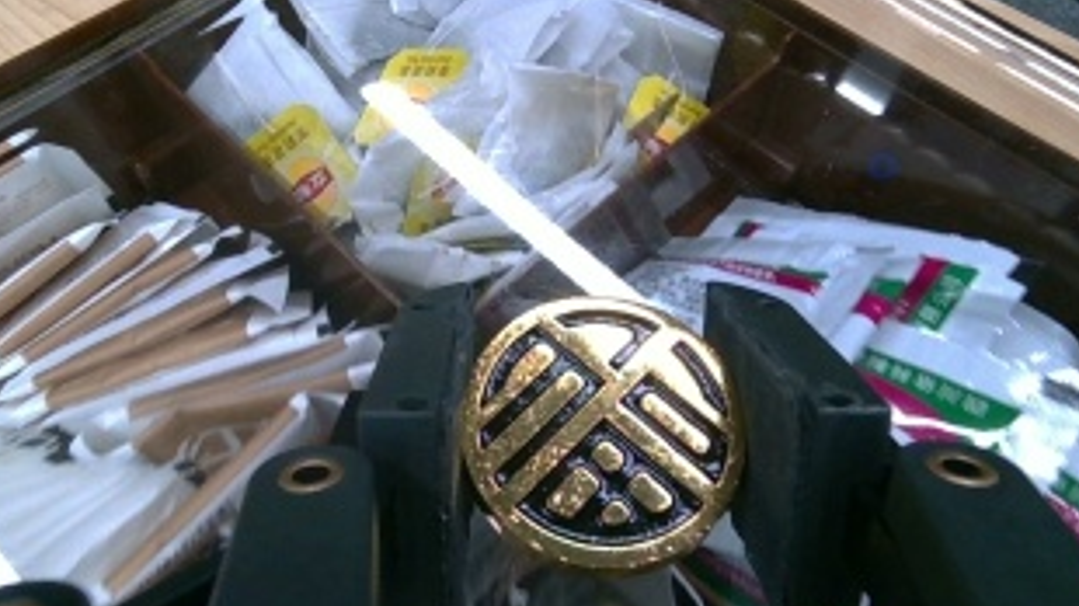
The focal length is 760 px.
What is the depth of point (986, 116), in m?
0.174
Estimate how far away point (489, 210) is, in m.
0.181
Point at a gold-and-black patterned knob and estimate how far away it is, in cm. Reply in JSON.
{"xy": [600, 437], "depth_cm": 8.8}
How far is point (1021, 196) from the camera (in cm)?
17.8
